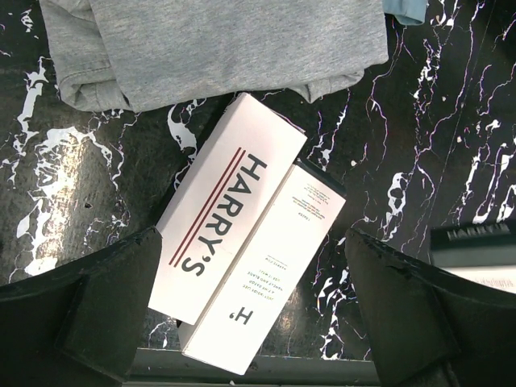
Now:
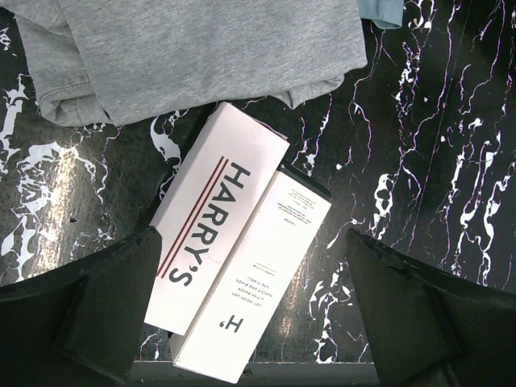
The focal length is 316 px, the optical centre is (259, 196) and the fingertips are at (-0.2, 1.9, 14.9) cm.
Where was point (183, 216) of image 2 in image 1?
[198, 206]
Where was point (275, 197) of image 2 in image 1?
[290, 191]
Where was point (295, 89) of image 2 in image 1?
[314, 83]
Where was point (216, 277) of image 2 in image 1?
[228, 269]
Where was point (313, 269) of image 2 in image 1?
[323, 265]
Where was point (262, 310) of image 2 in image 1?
[272, 304]
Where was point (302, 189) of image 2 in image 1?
[318, 184]
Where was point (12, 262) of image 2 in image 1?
[27, 244]
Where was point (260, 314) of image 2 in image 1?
[270, 308]
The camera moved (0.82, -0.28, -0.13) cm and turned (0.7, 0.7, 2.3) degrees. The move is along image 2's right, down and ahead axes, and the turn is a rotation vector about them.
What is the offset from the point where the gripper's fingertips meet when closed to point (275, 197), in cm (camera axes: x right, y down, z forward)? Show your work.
In image 1: (290, 191)
Lens distortion: small
Corrected for the turn = (290, 191) rotated by (-0.7, -0.7, -2.3) degrees = (286, 194)
Shift in x = 286 - 275 = 11 px
Pixels from centre = 286 - 259 = 27 px
Depth = (focal length * move right - pixels from centre * move ahead) / shift = (316 * 0.82 - 27 * (-0.13)) / 11 = (259.12 - (-3.51)) / 11 = 262.63 / 11 = 23.9 cm
Right of the camera = (x - centre x) * depth / focal length = (275 - 259) * 23.9 / 316 = 1.2 cm
Down from the camera = (y - centre y) * depth / focal length = (197 - 196) * 23.9 / 316 = 0.1 cm
From the fingertips = (right, down, depth) - fingertips = (1.2, 0.1, 23.9) - (-0.2, 1.9, 14.9) = (1.4, -1.8, 9.0) cm
Would the fingertips close on that exact spot? no
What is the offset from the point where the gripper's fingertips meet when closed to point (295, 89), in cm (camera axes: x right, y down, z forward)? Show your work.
In image 1: (314, 83)
Lens distortion: small
Corrected for the turn = (314, 83) rotated by (-0.7, -0.7, -2.3) degrees = (305, 86)
Shift in x = 305 - 295 = 10 px
Pixels from centre = 305 - 259 = 46 px
Depth = (focal length * move right - pixels from centre * move ahead) / shift = (316 * 0.82 - 46 * (-0.13)) / 10 = (259.12 - (-5.98)) / 10 = 265.1 / 10 = 26.5 cm
Right of the camera = (x - centre x) * depth / focal length = (295 - 259) * 26.5 / 316 = 3.0 cm
Down from the camera = (y - centre y) * depth / focal length = (89 - 196) * 26.5 / 316 = -9.0 cm
From the fingertips = (right, down, depth) - fingertips = (3.0, -9.0, 26.5) - (-0.2, 1.9, 14.9) = (3.2, -10.9, 11.6) cm
Would the fingertips close on that exact spot? no
